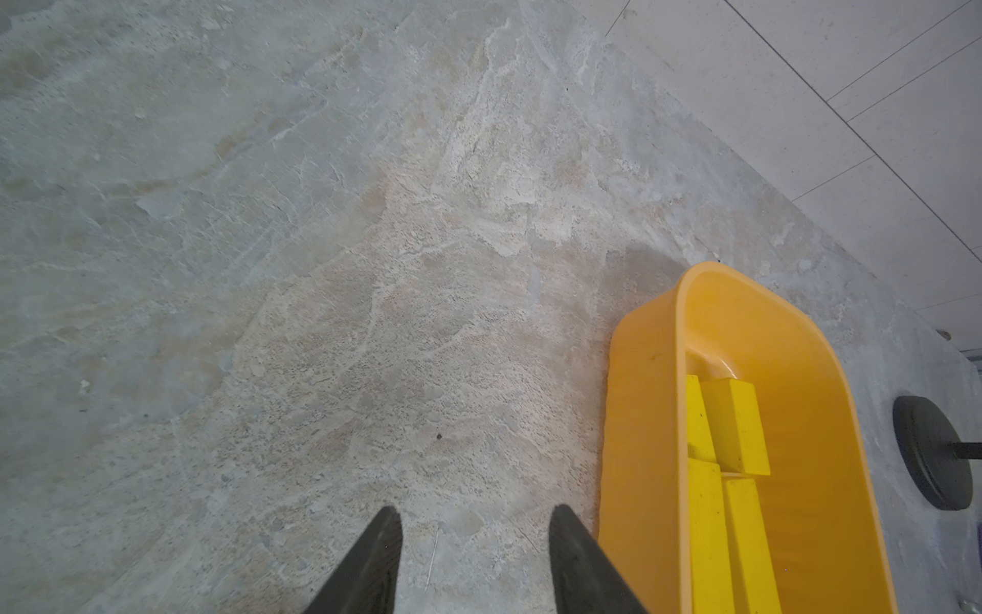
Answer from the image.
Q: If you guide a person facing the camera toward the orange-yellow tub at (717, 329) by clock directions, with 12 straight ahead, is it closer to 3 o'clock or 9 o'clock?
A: 9 o'clock
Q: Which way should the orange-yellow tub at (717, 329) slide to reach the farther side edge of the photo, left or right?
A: left
